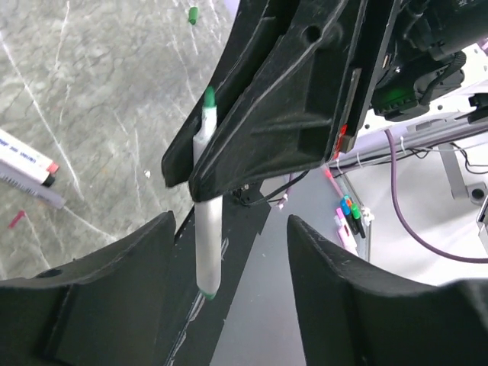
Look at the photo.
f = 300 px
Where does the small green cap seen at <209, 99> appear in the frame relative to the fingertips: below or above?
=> Above
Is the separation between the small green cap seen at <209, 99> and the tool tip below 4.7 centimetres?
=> Nope
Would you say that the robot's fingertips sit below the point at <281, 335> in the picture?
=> Nope
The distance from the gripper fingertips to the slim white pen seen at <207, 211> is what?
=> 2.2 centimetres
